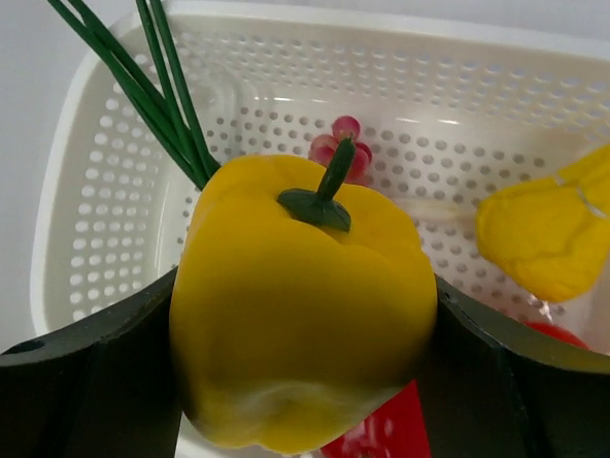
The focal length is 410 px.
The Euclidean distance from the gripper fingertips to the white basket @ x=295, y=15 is 0.132 metres.
